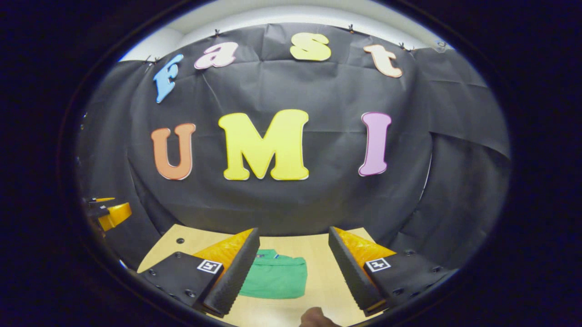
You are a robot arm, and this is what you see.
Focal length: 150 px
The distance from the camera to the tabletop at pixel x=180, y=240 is 0.501 m.
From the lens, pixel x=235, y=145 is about 0.545 m away.
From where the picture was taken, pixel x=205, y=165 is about 0.553 m away.
